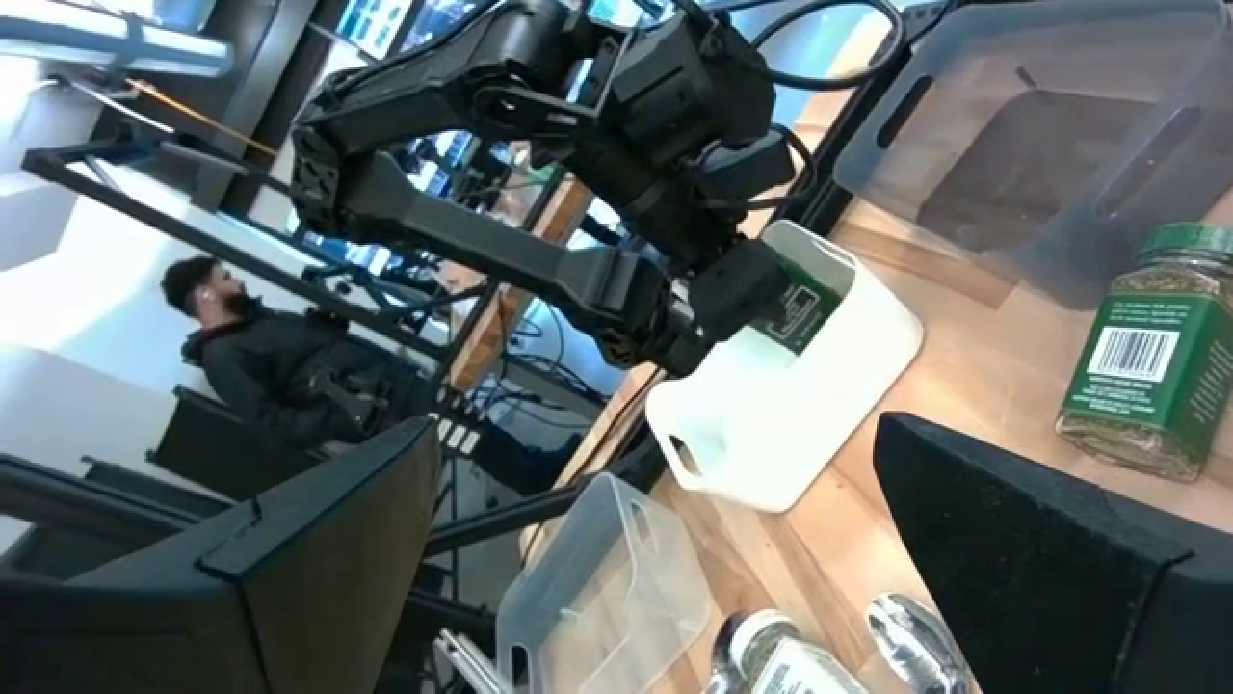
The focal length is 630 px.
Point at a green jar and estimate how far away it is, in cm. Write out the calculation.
Location: (1145, 401)
Edges: (1123, 465), (1206, 227)
Size in the image = sqrt((1206 - 1123)^2 + (465 - 227)^2) = 252 px
Actual size ≈ 11.0 cm
Depth = focal length * actual size / size in the image = 630 * 11.0 / 252 = 27.5 cm
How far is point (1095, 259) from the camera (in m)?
0.314
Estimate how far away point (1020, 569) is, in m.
0.075
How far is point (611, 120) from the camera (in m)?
0.351
